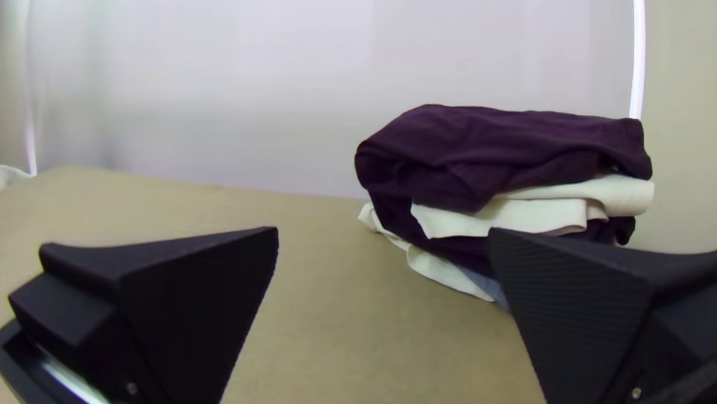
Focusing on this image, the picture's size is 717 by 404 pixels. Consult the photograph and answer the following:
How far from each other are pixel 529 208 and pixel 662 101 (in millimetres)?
646

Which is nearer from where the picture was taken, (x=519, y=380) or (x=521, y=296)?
(x=521, y=296)

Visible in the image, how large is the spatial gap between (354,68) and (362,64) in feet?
0.054

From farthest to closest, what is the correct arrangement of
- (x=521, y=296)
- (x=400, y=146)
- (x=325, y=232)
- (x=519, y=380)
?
1. (x=325, y=232)
2. (x=400, y=146)
3. (x=519, y=380)
4. (x=521, y=296)

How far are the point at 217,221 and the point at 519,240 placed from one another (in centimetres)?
45.9

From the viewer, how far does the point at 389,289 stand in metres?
0.331

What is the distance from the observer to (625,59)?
1.592ft

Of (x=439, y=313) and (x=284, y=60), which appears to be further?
(x=284, y=60)

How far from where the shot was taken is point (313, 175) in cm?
66.7

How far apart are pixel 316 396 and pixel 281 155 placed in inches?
20.90

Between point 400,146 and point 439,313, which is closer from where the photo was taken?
point 439,313

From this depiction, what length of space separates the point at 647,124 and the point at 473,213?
620 mm

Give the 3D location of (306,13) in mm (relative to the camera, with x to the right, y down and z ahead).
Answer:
(-110, -361, 557)

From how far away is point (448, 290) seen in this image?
12.83 inches

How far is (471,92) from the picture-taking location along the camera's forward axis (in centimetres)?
56.9

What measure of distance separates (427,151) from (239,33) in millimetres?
507

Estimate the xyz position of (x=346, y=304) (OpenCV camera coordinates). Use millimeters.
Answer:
(-13, 100, 308)

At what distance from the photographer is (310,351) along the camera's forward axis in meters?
0.248

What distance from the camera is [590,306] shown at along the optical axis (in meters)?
0.053

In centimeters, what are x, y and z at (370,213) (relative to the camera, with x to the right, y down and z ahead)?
(1.6, 1.6, 43.5)

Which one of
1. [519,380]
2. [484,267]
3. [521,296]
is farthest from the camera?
[484,267]

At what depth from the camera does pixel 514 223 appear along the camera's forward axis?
0.852 ft

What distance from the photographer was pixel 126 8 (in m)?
0.581
